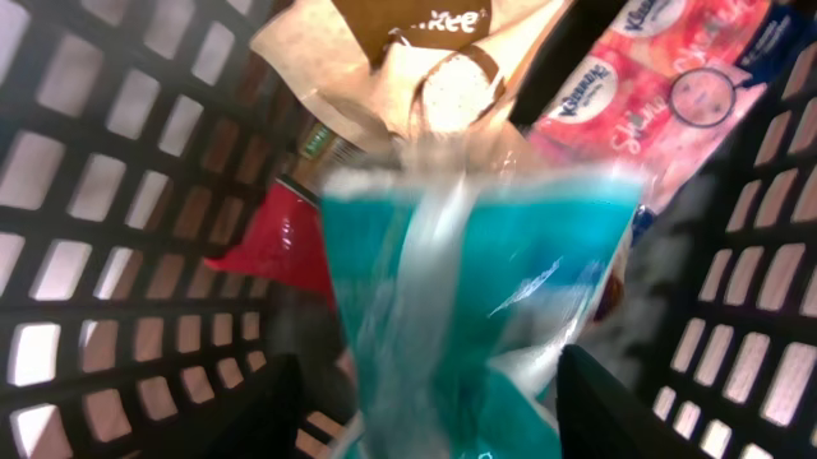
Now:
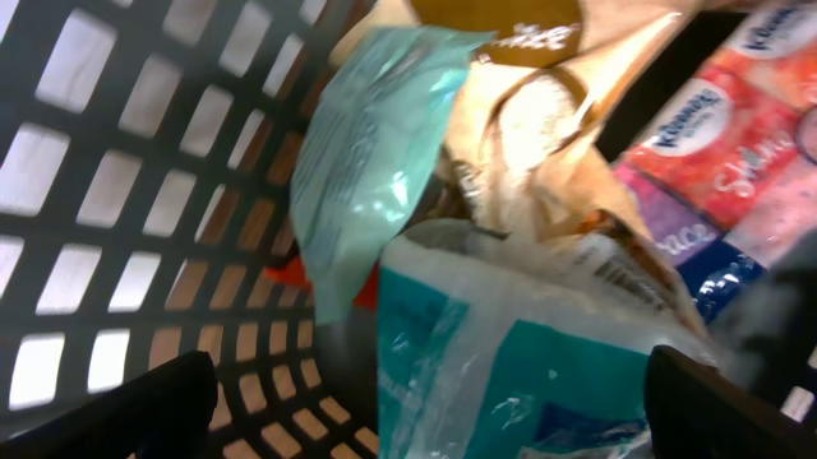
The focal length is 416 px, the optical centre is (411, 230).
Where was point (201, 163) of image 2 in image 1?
[130, 147]
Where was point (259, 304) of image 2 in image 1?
[201, 294]
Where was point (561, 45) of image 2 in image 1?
[472, 28]
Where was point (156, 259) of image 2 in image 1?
[85, 247]
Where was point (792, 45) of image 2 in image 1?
[661, 25]
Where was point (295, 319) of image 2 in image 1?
[240, 311]
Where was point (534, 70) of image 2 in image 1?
[450, 52]
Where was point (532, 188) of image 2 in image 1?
[455, 156]
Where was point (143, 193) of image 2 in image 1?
[69, 175]
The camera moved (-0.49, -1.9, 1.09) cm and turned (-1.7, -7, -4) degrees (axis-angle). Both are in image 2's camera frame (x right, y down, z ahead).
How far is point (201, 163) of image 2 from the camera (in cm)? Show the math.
In image 1: (130, 147)
Lens distortion: small
Corrected for the turn = (130, 147) rotated by (1.7, 7, 4) degrees = (203, 124)
Parallax in y = 124 − 163 = -39 px
Pixels from centre = 124 − 230 = -106 px
Depth = (focal length × move down − pixels from centre × move ahead) / parallax = (416 × (-1.9) − (-106) × 1.09) / (-39) = (-790.4 − (-115.54)) / (-39) = -674.86 / (-39) = 17.3 cm
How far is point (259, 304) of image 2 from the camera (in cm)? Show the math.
In image 1: (201, 294)
Lens distortion: small
Corrected for the turn = (201, 294) rotated by (1.7, 7, 4) degrees = (259, 266)
Parallax in y = 266 − 304 = -38 px
Pixels from centre = 266 − 230 = 36 px
Depth = (focal length × move down − pixels from centre × move ahead) / parallax = (416 × (-1.9) − 36 × 1.09) / (-38) = (-790.4 − 39.24) / (-38) = -829.64 / (-38) = 21.8 cm
